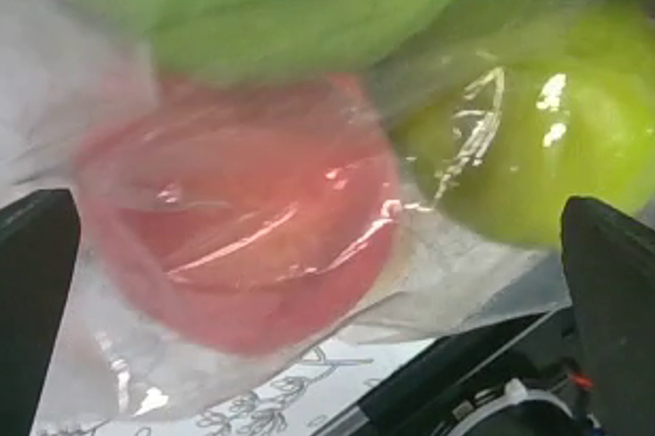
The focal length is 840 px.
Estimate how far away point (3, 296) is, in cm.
11.8
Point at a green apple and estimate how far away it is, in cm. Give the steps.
Pixel: (541, 101)
Edge pixels: (442, 210), (640, 12)
Size in pixels = √((640 - 442)² + (210 - 12)²) = 280 px
Physical size ≈ 6.6 cm
Depth = focal length × physical size / size in pixels = 840 × 6.6 / 280 = 19.8 cm
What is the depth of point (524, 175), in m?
0.19
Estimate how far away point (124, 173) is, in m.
0.16
